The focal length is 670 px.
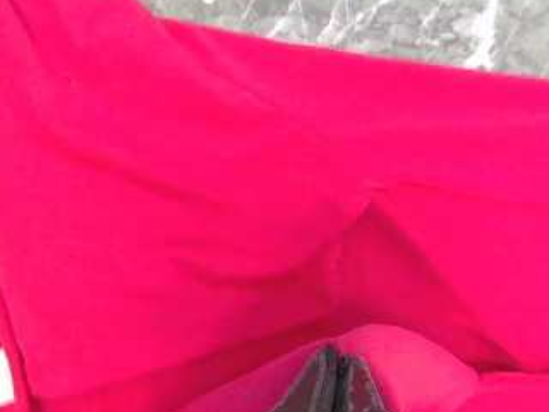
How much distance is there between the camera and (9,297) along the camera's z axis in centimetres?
29.7

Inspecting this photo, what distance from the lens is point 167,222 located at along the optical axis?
31.8cm

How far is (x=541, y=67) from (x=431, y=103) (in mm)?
77

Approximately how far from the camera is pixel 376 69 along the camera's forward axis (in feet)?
1.104

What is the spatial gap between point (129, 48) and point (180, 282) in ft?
0.342

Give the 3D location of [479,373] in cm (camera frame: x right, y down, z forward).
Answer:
(11.8, 9.6, 36.8)

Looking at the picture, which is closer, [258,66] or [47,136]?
[47,136]

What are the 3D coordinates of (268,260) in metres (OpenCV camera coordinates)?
(-0.002, 0.027, 0.329)

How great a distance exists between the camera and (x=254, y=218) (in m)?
0.325

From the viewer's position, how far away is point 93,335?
1.017 ft

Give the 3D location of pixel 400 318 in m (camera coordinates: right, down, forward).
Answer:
(0.068, 0.060, 0.354)

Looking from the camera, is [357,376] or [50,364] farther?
[50,364]

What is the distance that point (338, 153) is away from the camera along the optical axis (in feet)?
1.079

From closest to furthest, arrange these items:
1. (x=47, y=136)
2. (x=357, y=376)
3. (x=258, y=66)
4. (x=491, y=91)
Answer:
(x=357, y=376)
(x=47, y=136)
(x=258, y=66)
(x=491, y=91)

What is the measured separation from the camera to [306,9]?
33.4 centimetres

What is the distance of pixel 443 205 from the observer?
353 millimetres

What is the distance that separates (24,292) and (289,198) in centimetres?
12.3

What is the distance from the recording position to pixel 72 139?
30.1 cm

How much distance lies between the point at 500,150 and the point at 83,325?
0.746ft

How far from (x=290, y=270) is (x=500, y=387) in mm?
148

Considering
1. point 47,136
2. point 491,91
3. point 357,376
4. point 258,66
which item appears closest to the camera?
point 357,376

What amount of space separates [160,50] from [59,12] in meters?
0.040

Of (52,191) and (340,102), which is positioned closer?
(52,191)
